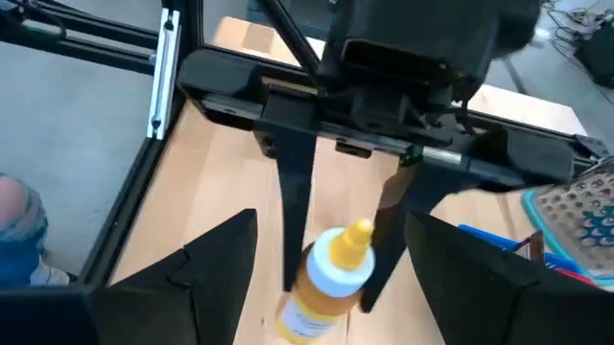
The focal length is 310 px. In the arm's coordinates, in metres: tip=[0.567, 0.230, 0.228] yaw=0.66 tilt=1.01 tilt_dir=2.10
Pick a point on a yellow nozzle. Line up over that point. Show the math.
Yellow nozzle: at (350, 243)
Spot straight below the gripper: (311, 262)
Gap right in the picture: about 0.014 m
Gap up in the picture: about 0.003 m
Picture right, in the arm's axes = (cos(yaw), sin(yaw)) = (cos(0.66), sin(0.66)) = (0.790, 0.613)
Picture up, in the arm's axes = (-sin(yaw), cos(yaw)) = (-0.613, 0.790)
Move = gap right * picture right + gap up * picture up = 0.014 * (0.790, 0.613) + 0.003 * (-0.613, 0.790) = (0.009, 0.011) m
Target = tip + move = (0.567, 0.230) + (0.009, 0.011) = (0.576, 0.241) m
Distance to move = sqrt(0.009^2 + 0.011^2) = 0.014 m
Lined up before the move (within 0.02 m)? 0.014 < 0.02, so yes
